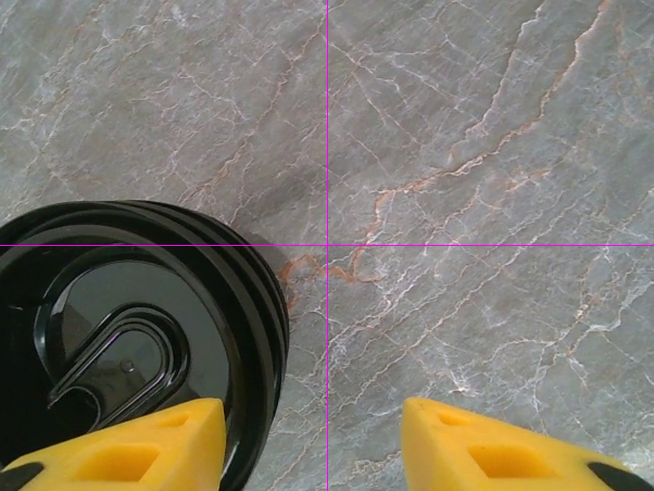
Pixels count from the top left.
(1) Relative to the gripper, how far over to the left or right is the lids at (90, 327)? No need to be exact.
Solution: left: 7 cm
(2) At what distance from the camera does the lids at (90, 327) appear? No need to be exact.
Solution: 13 cm
